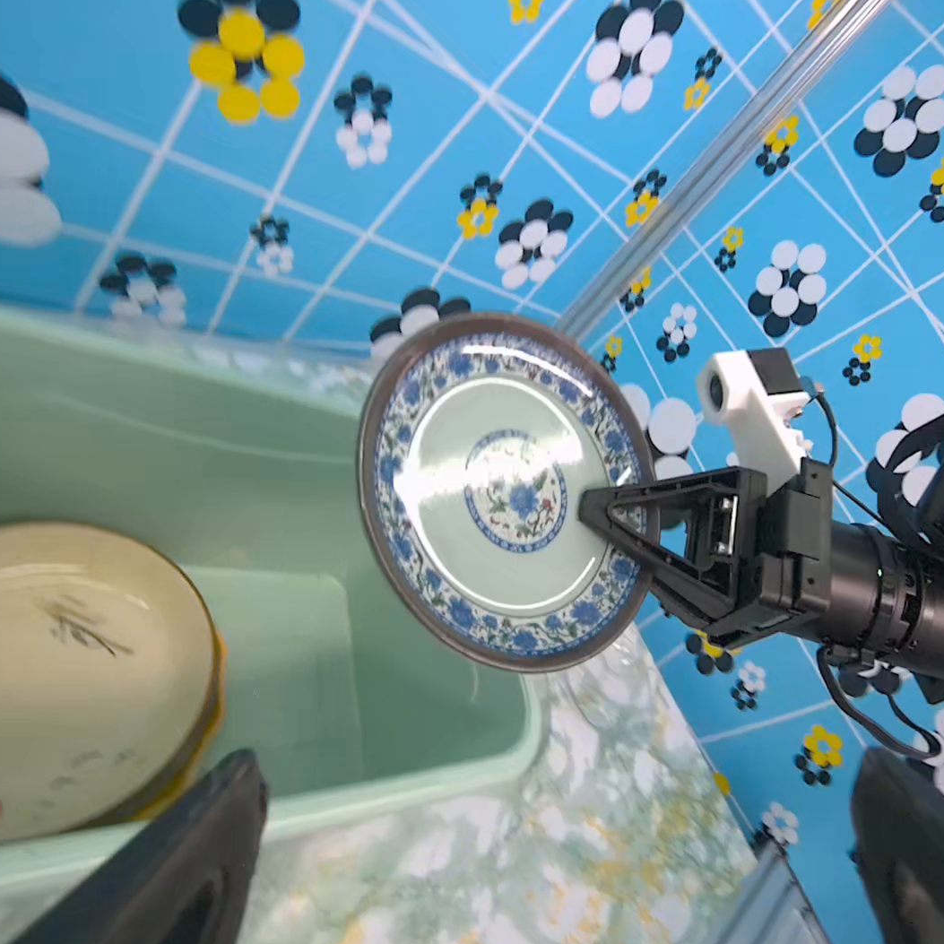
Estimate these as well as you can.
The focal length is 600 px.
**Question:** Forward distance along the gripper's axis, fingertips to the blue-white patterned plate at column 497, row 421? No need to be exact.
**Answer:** 7 inches

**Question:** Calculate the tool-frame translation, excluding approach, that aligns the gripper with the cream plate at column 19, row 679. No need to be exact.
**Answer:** 12 inches left and 8 inches down

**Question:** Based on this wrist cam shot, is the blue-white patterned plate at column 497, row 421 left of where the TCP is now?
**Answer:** yes

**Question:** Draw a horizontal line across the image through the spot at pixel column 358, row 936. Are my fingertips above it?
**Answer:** yes

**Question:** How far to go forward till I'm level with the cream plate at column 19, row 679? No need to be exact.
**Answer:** 8 inches

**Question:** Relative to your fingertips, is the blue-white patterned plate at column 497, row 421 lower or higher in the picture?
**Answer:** higher

